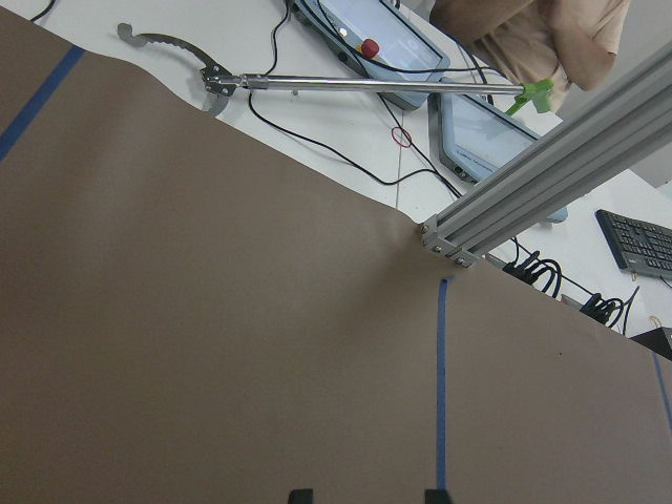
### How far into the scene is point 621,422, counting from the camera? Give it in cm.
57.9 cm

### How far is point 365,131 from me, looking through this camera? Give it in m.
0.751 m

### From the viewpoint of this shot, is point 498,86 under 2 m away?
yes

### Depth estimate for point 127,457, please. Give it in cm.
28.9 cm

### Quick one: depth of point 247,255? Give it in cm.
40.1 cm

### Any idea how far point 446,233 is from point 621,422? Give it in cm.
32.5 cm

